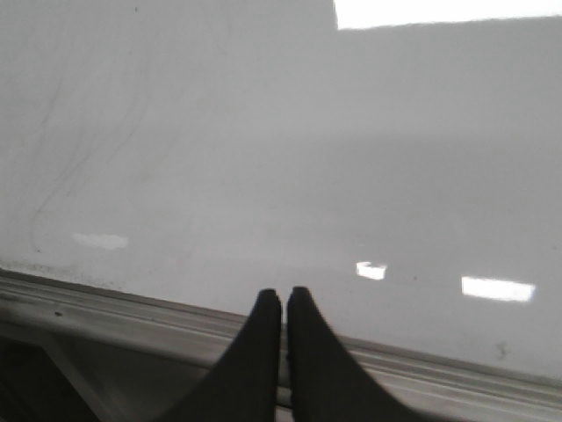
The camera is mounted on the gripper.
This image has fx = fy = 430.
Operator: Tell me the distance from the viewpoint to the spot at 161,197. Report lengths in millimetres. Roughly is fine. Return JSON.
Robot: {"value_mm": 180}
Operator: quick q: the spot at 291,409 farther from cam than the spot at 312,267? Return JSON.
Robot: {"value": false}
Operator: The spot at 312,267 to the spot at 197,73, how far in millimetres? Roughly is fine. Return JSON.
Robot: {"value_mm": 92}
